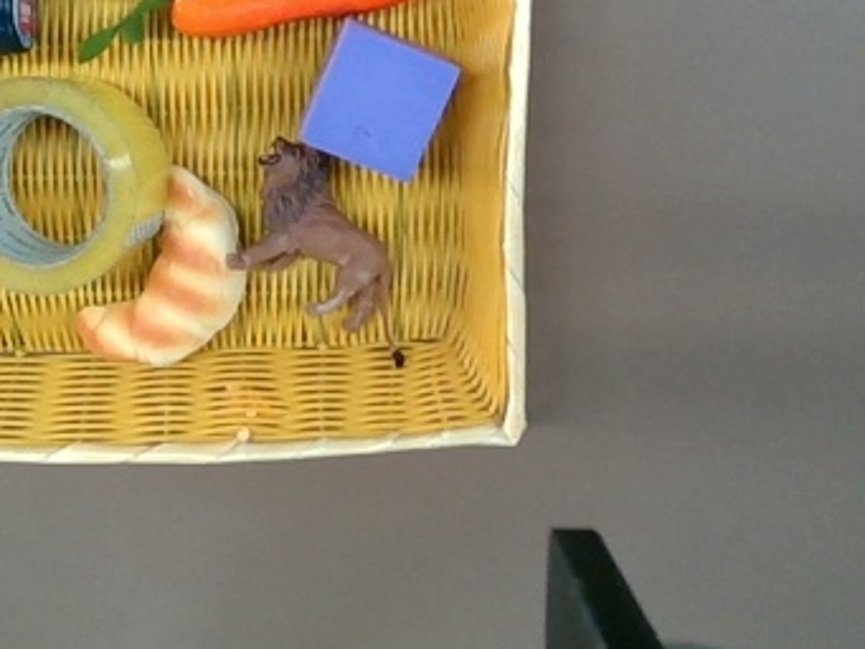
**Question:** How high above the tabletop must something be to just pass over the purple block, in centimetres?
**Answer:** 6.2

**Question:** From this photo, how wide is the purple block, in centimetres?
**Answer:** 6.1

